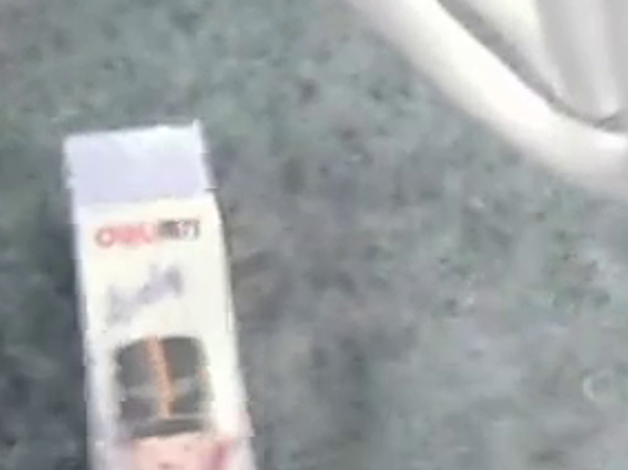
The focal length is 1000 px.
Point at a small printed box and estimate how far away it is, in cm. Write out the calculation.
Location: (169, 426)
Edges: (88, 411), (246, 399)
Apparent size = √((246 - 88)² + (411 - 399)²) = 158 px
True size ≈ 1.8 cm
Depth = focal length × true size / apparent size = 1000 × 1.8 / 158 = 11.4 cm
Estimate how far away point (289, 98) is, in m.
0.14
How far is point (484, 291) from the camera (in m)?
0.15
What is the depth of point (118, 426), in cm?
11.5
